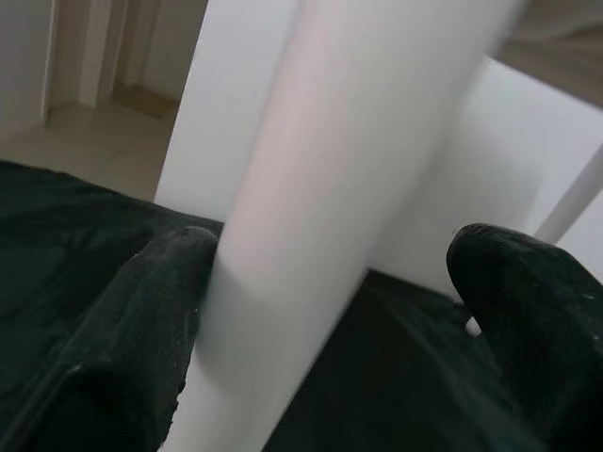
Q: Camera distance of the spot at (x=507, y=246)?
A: The camera is 7.8 centimetres from the spot at (x=507, y=246).
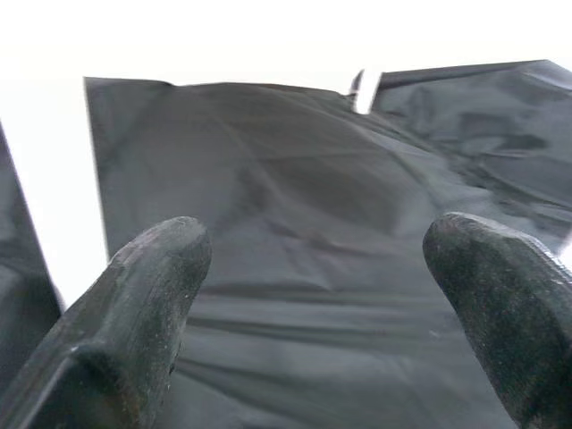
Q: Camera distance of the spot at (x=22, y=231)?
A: The camera is 26.5 centimetres from the spot at (x=22, y=231).
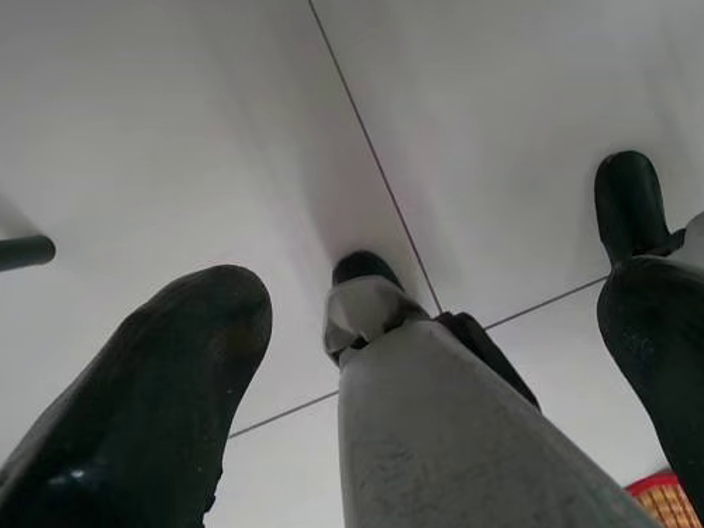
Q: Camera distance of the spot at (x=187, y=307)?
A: The camera is 8.2 centimetres from the spot at (x=187, y=307).
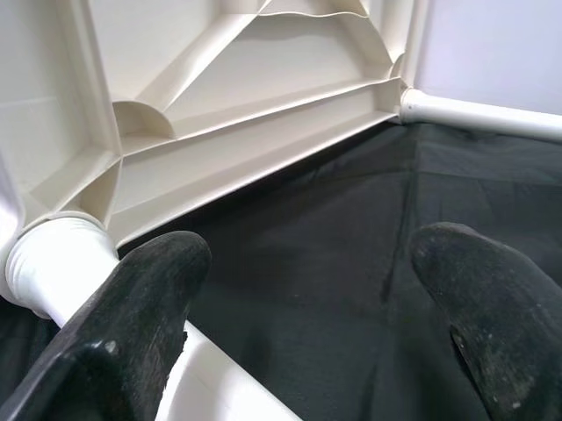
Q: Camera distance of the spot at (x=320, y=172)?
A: The camera is 36.5 centimetres from the spot at (x=320, y=172).
